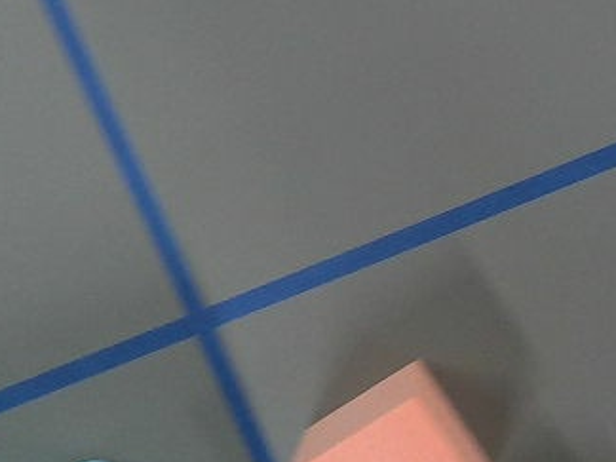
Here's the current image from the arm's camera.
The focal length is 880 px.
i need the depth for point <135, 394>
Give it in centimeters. 42.7 cm.
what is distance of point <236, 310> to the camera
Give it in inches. 16.3 in.
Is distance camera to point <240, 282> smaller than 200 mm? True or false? False.
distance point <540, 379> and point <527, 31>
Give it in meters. 0.156 m.
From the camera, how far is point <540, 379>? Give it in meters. 0.395 m.
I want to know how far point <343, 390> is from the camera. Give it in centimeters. 41.2 cm.
